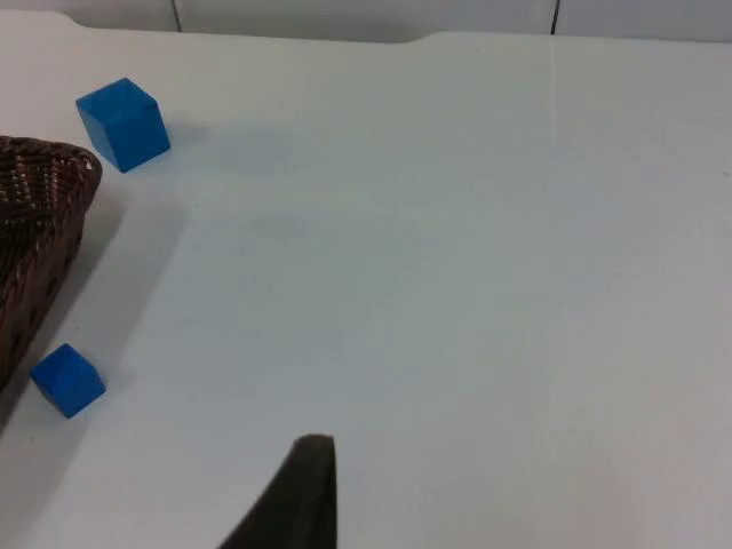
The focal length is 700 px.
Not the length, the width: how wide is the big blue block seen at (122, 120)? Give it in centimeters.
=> roughly 6.6 centimeters
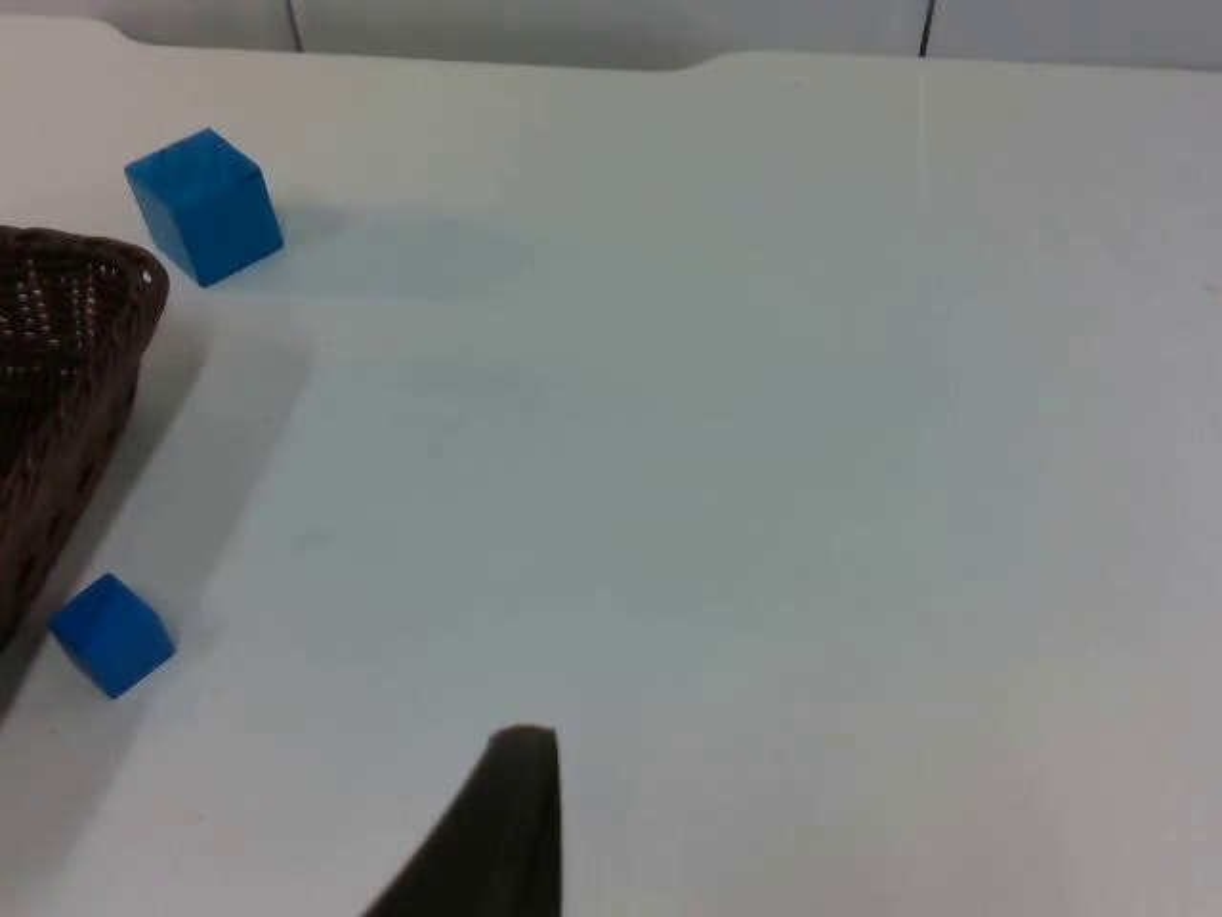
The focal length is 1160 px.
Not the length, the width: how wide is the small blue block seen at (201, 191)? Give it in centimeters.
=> roughly 6.5 centimeters
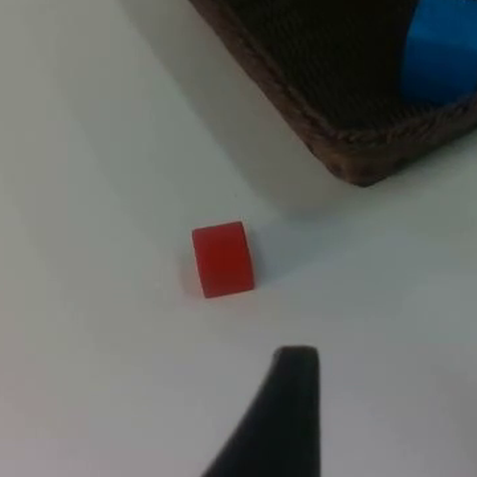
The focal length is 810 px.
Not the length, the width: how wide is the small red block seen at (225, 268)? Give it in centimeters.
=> roughly 2.8 centimeters
